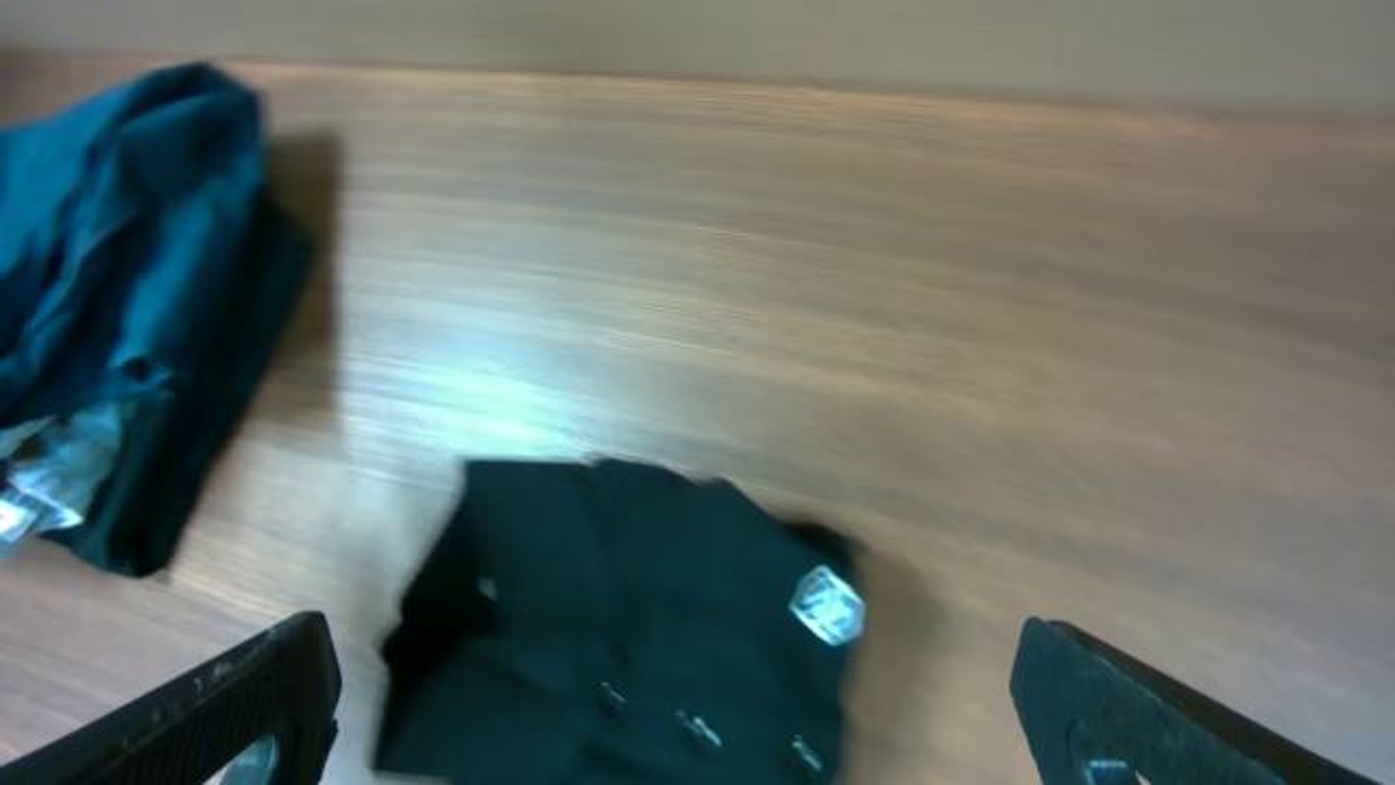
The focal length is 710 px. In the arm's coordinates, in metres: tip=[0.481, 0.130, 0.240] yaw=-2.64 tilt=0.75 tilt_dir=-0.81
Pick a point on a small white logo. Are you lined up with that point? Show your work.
Small white logo: pixel (825, 602)
Spot straight below the gripper: (804, 620)
Offset right in the picture: about 0.008 m
Offset up in the picture: about 0.006 m
Picture right, in the arm's axes = (cos(yaw), sin(yaw)) = (cos(-2.64), sin(-2.64)) = (-0.877, -0.481)
Picture up, in the arm's axes = (-sin(yaw), cos(yaw)) = (0.481, -0.877)
Move = offset right * picture right + offset up * picture up = 0.008 * (-0.877, -0.481) + 0.006 * (0.481, -0.877) = (-0.004, -0.009) m
New position = tip + move = (0.481, 0.130) + (-0.004, -0.009) = (0.477, 0.121) m
Length of the move = sqrt((-0.004)^2 + (-0.009)^2) = 0.010 m
Lined up (within 0.02 m)? 0.010 < 0.02, so yes
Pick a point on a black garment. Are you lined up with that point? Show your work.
Black garment: pixel (602, 655)
Spot straight below the gripper: (804, 620)
Offset right in the picture: about -0.081 m
Offset up in the picture: about -0.015 m
Picture right, in the arm's axes = (cos(yaw), sin(yaw)) = (cos(-2.64), sin(-2.64)) = (-0.877, -0.481)
Picture up, in the arm's axes = (-sin(yaw), cos(yaw)) = (0.481, -0.877)
Move = offset right * picture right + offset up * picture up = -0.081 * (-0.877, -0.481) + (-0.015) * (0.481, -0.877) = (0.064, 0.052) m
New position = tip + move = (0.481, 0.130) + (0.064, 0.052) = (0.545, 0.182) m
Length of the move = sqrt(0.064^2 + 0.052^2) = 0.082 m
Lined up (within 0.02 m)? 0.082 >= 0.02, so no
